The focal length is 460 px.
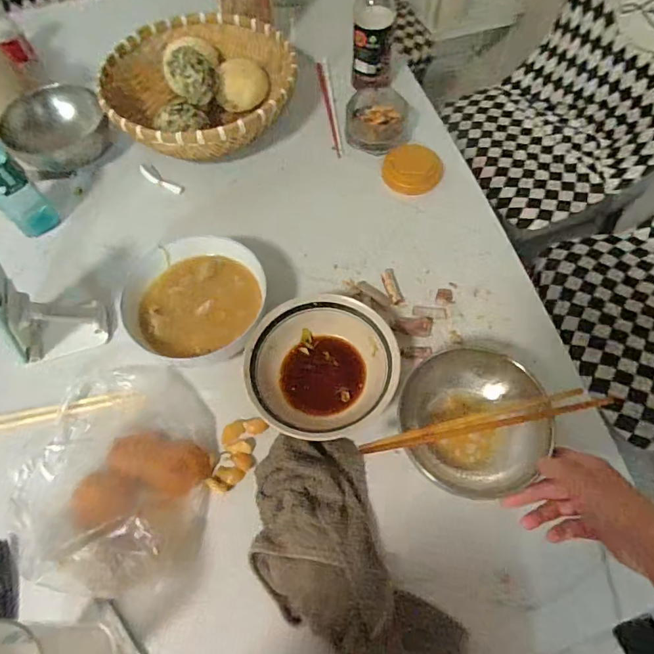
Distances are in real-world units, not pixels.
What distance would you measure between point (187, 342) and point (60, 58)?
28.92 inches

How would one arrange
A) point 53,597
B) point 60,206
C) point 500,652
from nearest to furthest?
point 500,652 < point 53,597 < point 60,206

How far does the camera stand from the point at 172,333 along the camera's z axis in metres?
0.55

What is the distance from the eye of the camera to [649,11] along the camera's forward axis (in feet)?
3.08

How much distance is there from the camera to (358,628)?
420mm

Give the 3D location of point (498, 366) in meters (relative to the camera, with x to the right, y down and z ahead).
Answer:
(0.182, 0.042, 0.486)

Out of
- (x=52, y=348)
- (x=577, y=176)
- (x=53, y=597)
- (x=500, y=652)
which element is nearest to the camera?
(x=500, y=652)

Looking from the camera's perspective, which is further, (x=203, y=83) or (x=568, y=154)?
(x=568, y=154)

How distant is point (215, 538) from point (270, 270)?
13.36 inches

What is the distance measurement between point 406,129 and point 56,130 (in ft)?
1.83

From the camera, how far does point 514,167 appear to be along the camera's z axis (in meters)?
1.09

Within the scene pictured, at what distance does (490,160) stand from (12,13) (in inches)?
50.90

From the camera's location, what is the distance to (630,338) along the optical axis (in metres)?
0.88

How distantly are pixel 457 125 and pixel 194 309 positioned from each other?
91.9 cm

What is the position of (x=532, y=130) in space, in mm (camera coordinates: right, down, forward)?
(508, -487, 1127)

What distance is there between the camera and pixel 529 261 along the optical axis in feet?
3.26

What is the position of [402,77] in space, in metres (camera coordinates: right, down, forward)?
(0.136, -0.448, 0.818)

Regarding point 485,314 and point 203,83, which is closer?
point 485,314

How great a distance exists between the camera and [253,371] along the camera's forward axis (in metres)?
0.53

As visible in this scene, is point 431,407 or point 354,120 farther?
point 354,120

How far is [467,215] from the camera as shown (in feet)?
2.20

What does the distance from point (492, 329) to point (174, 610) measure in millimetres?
476

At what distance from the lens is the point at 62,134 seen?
0.73 m
